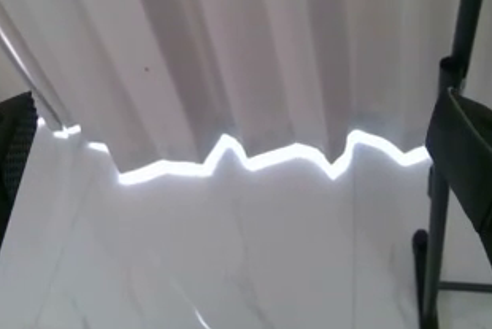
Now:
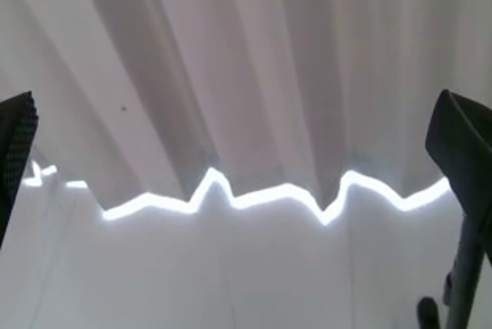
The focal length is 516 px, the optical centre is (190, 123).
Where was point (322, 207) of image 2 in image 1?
[331, 161]
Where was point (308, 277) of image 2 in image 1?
[316, 217]
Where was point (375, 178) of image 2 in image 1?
[378, 136]
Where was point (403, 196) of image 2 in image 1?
[404, 151]
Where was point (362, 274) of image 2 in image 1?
[365, 214]
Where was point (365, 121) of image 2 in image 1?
[372, 76]
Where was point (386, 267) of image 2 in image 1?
[387, 209]
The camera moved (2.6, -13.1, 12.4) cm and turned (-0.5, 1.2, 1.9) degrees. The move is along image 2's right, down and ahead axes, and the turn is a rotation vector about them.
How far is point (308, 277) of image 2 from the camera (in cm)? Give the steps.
In image 1: (316, 217)
Lens distortion: small
Corrected for the turn = (316, 217) rotated by (0.5, -1.2, -1.9) degrees = (307, 208)
Disparity in y = 208 − 277 = -69 px
Pixels from centre = 208 − 123 = 85 px
Depth = (focal length × move down − pixels from centre × move ahead) ÷ disparity = (516 × (-13.1) − 85 × 12.4) ÷ (-69) = (-6759.6 − 1054) ÷ (-69) = -7813.6 ÷ (-69) = 113.2 cm
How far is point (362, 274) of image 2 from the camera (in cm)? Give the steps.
In image 1: (365, 214)
Lens distortion: small
Corrected for the turn = (365, 214) rotated by (0.5, -1.2, -1.9) degrees = (356, 203)
Disparity in y = 203 − 274 = -71 px
Pixels from centre = 203 − 123 = 80 px
Depth = (focal length × move down − pixels from centre × move ahead) ÷ disparity = (516 × (-13.1) − 80 × 12.4) ÷ (-71) = (-6759.6 − 992) ÷ (-71) = -7751.6 ÷ (-71) = 109.2 cm
